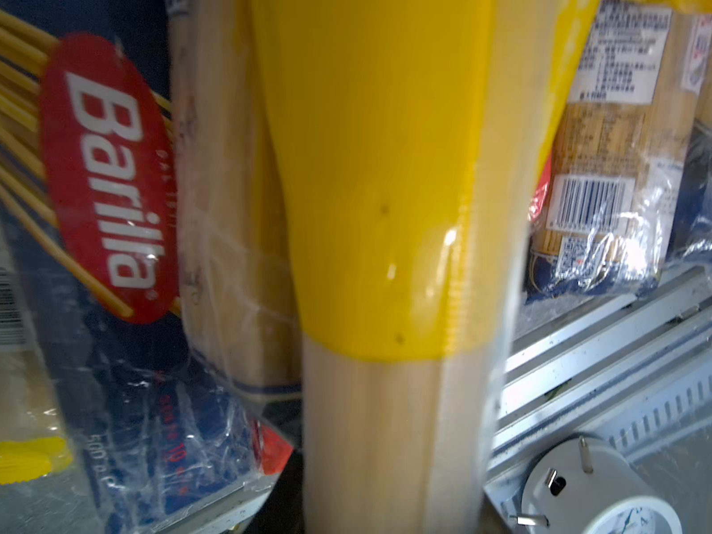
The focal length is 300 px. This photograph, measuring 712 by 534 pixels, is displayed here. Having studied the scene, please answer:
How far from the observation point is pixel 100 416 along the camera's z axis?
11.3cm

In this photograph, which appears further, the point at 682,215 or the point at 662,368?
the point at 662,368

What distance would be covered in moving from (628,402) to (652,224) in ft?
0.47

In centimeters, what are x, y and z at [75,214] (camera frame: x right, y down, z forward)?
(-8.4, -1.5, 9.6)

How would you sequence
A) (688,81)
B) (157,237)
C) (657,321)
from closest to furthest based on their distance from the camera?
1. (157,237)
2. (688,81)
3. (657,321)

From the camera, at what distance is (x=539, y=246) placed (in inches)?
6.74

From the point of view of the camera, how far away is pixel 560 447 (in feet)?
0.69

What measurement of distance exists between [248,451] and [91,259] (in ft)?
0.32

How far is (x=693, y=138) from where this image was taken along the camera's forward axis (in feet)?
0.51

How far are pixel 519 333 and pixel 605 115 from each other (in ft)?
0.43

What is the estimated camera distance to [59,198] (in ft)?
0.31

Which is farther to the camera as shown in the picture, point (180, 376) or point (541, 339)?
point (541, 339)

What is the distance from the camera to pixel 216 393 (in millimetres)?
129

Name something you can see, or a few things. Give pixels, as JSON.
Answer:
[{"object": "yellow-ended packet", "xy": [382, 185]}]

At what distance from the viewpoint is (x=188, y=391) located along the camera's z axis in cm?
12.2

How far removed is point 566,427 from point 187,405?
24.9 centimetres

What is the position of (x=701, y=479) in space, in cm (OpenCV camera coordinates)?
(30.3, 17.4, 24.6)

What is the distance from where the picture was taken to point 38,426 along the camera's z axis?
14.2 centimetres
